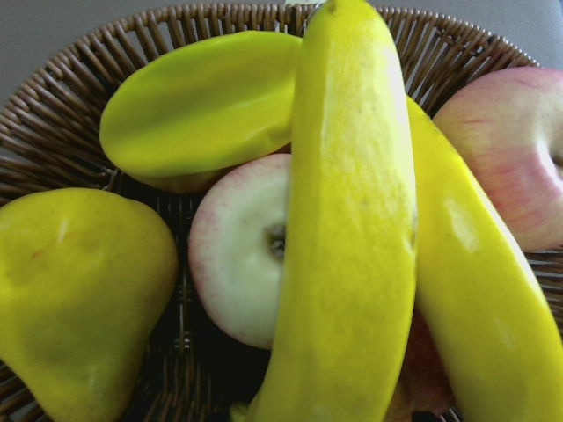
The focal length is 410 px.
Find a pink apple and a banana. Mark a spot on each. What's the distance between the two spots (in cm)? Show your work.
Pink apple: pixel (501, 120), depth ≈ 16.0 cm
Banana: pixel (347, 296), depth ≈ 11.0 cm
Gap in the image plane ≈ 9.0 cm
Depth gap = 16.0 - 11.0 = 5.0 cm
Distance = sqrt(gap in the image plane^2 + depth gap^2) = sqrt(9.0^2 + 5.0^2) = 10.3 cm
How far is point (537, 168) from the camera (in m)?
0.157
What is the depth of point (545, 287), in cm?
21.5
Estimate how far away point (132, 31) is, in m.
0.191
